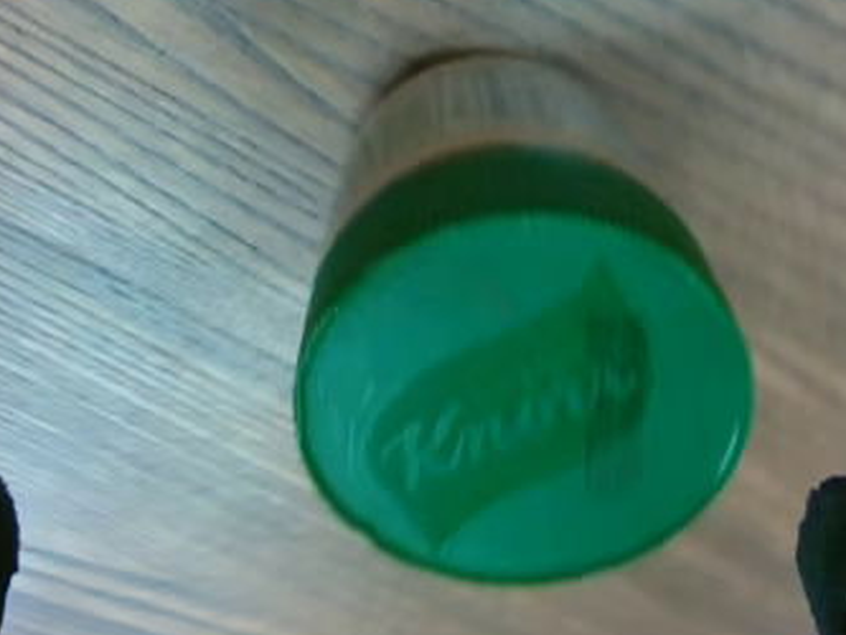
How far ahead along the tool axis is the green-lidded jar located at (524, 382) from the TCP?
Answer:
1.6 cm.
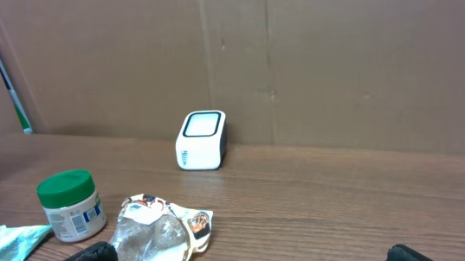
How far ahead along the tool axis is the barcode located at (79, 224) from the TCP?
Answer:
23.2 cm.
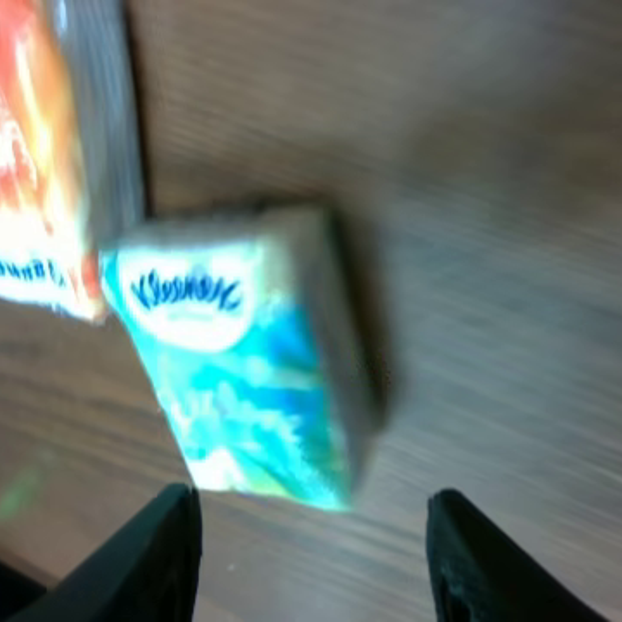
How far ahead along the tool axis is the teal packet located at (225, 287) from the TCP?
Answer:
3.3 cm.
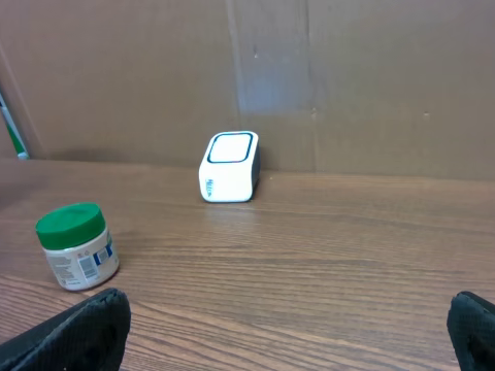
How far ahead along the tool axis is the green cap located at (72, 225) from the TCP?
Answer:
24.2 cm.
